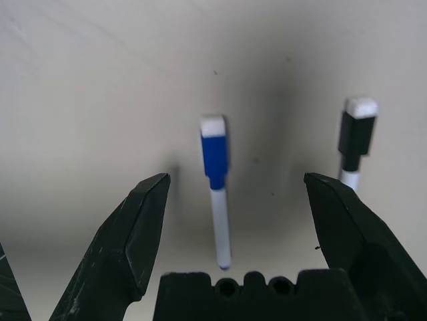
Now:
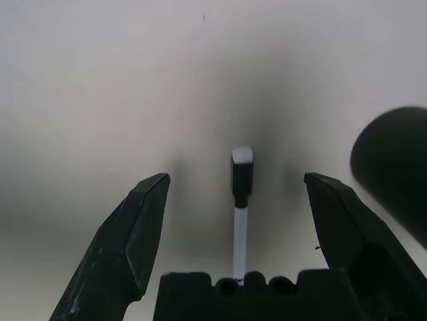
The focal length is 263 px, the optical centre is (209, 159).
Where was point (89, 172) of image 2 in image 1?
[187, 153]
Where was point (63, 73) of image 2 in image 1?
[162, 40]
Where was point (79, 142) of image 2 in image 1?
[177, 121]
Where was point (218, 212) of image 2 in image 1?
hidden
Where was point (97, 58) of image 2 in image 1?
[202, 16]
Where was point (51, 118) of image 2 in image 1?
[148, 95]
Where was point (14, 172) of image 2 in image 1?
[107, 160]
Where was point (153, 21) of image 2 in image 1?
out of view
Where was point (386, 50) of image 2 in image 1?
out of view
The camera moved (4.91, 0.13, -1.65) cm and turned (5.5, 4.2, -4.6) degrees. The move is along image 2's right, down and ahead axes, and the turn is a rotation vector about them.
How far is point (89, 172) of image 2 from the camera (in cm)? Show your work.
Same point in image 1: (187, 153)
Lens distortion: small
Corrected for the turn = (187, 153) rotated by (-5.5, -4.2, 4.6) degrees = (167, 176)
Parallax in x = 167 − 89 = 78 px
Pixels from centre = 167 − 209 = -42 px
Depth = (focal length × move right − pixels from centre × move ahead) ÷ parallax = (263 × 4.91 − (-42) × (-1.65)) ÷ 78 = (1291.33 − 69.3) ÷ 78 = 1222.03 ÷ 78 = 15.7 cm
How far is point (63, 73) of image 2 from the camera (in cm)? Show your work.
Same point in image 1: (162, 40)
Lens distortion: small
Corrected for the turn = (162, 40) rotated by (-5.5, -4.2, 4.6) degrees = (153, 64)
Parallax in x = 153 − 63 = 90 px
Pixels from centre = 153 − 209 = -56 px
Depth = (focal length × move right − pixels from centre × move ahead) ÷ parallax = (263 × 4.91 − (-56) × (-1.65)) ÷ 90 = (1291.33 − 92.4) ÷ 90 = 1198.93 ÷ 90 = 13.3 cm
